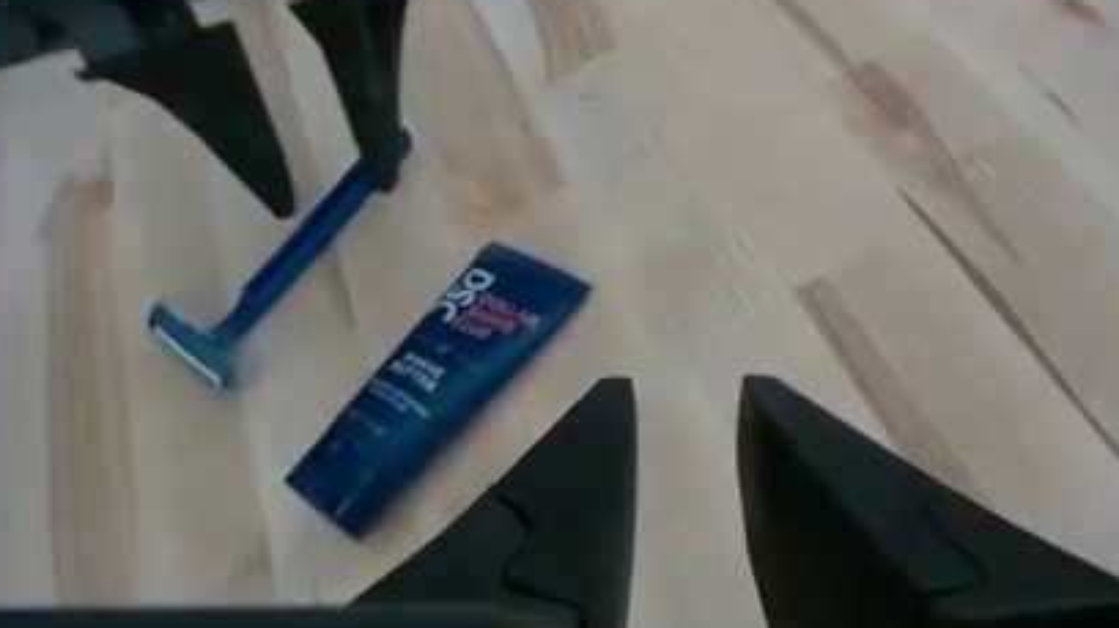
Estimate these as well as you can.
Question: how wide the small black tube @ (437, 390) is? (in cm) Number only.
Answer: 3.2

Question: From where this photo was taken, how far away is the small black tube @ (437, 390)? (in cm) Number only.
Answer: 26.0

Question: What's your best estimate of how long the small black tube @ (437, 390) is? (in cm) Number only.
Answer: 10.0

